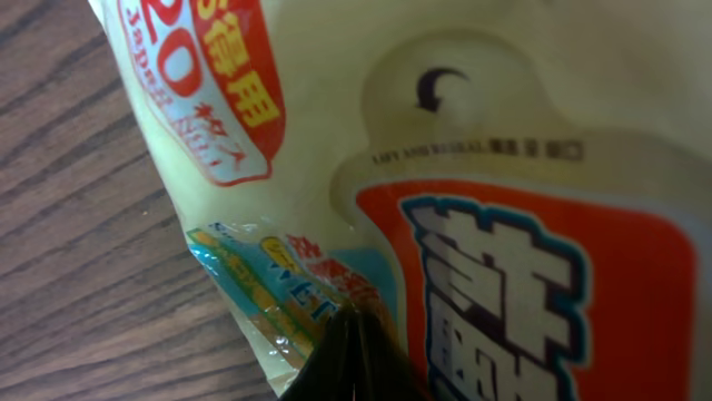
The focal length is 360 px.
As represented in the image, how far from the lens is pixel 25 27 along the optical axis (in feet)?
0.27

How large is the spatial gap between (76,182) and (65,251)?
0.069ft

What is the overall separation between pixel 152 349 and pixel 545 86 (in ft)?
0.42

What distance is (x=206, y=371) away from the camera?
0.11 meters

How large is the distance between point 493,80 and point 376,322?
0.203 ft

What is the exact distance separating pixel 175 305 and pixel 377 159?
7.1 cm

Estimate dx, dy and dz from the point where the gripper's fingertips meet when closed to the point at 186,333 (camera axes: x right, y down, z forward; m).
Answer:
(-0.048, 0.004, 0.010)

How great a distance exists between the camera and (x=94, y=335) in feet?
0.35

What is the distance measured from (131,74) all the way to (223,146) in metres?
0.03

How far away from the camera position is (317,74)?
0.282 feet

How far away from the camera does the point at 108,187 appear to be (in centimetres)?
9.4

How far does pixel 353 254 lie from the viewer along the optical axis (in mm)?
95

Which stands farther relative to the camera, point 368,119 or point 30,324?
point 30,324

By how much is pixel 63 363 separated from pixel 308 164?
0.327 ft

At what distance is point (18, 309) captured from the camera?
10.5 cm

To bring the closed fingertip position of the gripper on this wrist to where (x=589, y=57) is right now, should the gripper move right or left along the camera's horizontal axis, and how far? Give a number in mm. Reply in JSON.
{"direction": "right", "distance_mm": 54}

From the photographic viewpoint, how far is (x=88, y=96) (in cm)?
8.7

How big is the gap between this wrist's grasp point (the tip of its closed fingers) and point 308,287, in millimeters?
16

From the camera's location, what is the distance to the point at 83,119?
0.292 feet

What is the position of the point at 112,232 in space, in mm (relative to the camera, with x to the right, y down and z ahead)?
(-65, 9, 97)

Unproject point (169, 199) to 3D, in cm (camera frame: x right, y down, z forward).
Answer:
(-4.8, 0.0, 9.4)

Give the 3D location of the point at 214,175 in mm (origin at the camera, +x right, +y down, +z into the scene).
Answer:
(-36, -6, 94)
